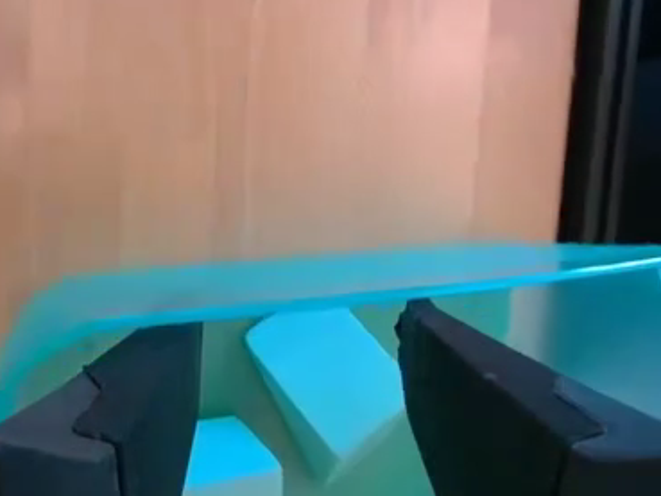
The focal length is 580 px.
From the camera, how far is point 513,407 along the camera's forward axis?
0.071 meters

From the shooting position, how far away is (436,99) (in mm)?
196

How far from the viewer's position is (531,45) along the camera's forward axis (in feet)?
0.725

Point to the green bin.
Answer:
[380, 273]

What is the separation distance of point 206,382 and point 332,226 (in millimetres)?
59

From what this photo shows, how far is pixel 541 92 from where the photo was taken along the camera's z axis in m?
0.228

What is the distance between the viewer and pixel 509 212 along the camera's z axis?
22.7 cm

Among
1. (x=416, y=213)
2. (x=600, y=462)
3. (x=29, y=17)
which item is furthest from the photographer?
(x=416, y=213)

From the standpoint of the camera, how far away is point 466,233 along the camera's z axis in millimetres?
215

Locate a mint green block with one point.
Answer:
(316,387)

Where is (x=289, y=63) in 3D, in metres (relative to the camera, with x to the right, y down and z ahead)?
(-0.012, -0.052, 0.161)

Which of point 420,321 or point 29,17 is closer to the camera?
point 420,321

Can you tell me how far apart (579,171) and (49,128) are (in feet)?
0.647

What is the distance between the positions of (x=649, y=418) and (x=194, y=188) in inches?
4.40

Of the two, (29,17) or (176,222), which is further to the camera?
(176,222)

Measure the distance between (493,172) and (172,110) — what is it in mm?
123

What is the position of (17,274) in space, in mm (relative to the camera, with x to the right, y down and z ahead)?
(-73, 6, 126)

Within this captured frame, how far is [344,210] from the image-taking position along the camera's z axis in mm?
180

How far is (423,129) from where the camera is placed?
0.640 feet
